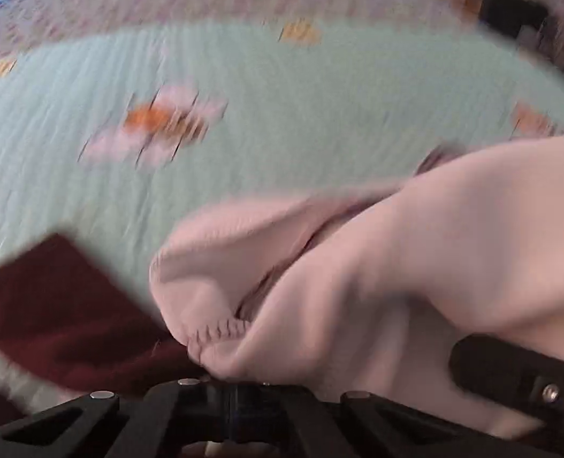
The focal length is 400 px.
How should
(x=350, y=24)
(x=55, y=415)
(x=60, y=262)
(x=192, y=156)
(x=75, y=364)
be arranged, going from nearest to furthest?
1. (x=55, y=415)
2. (x=75, y=364)
3. (x=60, y=262)
4. (x=192, y=156)
5. (x=350, y=24)

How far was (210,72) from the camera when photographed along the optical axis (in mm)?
520

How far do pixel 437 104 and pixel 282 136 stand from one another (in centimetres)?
25.1

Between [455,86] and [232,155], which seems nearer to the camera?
[232,155]

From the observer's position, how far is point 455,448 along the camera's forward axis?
64mm

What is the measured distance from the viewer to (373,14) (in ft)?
2.632

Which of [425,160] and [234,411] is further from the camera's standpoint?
[425,160]

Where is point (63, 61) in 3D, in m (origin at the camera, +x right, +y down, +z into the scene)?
(-0.359, -0.298, 0.561)

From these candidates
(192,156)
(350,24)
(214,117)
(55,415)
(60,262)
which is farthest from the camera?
(350,24)

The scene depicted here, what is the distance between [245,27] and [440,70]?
0.353m

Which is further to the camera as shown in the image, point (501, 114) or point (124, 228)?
point (501, 114)

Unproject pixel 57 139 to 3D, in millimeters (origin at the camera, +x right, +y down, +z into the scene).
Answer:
(-252, -108, 396)

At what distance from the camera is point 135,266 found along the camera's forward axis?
0.284m

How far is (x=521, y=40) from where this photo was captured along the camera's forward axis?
1097mm

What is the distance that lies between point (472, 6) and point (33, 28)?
6.165 feet

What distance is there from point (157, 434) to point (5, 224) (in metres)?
0.331

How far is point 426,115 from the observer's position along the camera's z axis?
1.586 ft

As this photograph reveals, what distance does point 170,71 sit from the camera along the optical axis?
0.521 m

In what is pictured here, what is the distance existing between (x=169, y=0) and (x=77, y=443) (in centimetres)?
98.5

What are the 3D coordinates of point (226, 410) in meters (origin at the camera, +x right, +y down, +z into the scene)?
(-0.013, 0.046, 0.093)

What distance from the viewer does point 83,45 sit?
2.001 ft

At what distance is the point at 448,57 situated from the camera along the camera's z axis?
2.165 ft

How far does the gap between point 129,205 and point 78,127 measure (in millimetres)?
167
